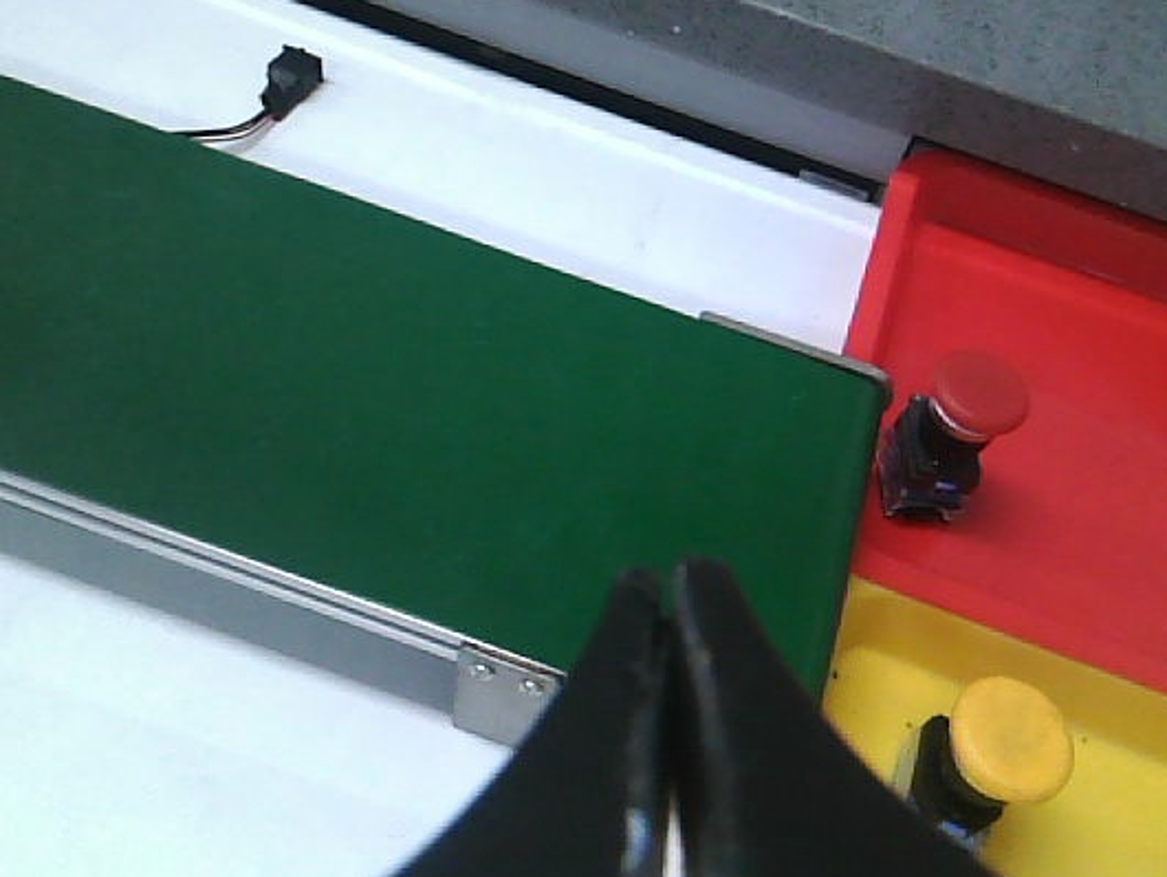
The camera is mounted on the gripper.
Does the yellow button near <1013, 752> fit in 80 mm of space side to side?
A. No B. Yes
B

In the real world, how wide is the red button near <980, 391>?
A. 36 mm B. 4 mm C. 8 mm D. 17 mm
A

